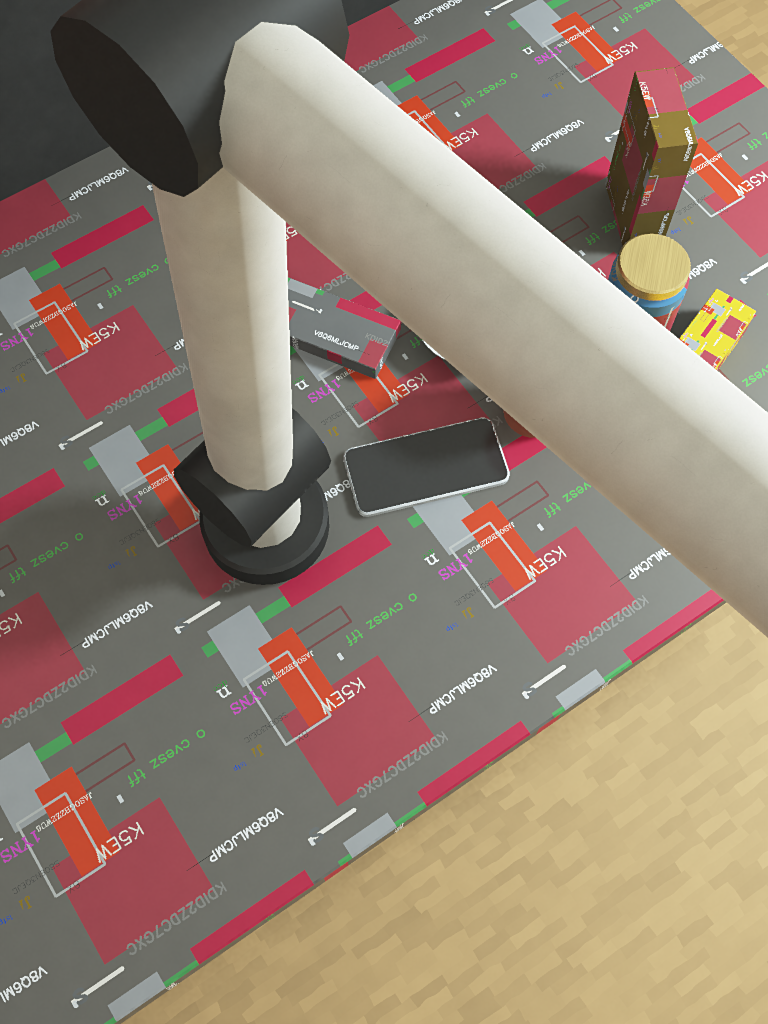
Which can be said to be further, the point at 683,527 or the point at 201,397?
the point at 201,397

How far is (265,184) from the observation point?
1.678 ft

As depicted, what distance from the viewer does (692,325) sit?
116.3 centimetres

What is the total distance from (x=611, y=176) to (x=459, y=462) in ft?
1.23

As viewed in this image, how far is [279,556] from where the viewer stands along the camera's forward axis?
3.510ft

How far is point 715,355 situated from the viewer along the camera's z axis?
114.9 cm

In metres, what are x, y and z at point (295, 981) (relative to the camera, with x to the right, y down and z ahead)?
(-0.115, 0.611, 1.526)

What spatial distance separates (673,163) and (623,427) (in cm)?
73.7

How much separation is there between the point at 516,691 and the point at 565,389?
620 mm

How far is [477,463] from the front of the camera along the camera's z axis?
1137 mm

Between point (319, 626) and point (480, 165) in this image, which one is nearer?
point (319, 626)

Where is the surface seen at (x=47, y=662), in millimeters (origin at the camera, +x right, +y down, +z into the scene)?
(-306, 137, 1066)

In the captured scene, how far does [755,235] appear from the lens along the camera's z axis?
125.5cm

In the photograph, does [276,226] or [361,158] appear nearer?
[361,158]

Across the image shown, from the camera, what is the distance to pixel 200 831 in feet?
3.30

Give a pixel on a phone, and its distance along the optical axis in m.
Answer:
(425, 467), 1.136 m

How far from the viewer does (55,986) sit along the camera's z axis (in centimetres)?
95.6

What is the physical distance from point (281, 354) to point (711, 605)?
0.52m
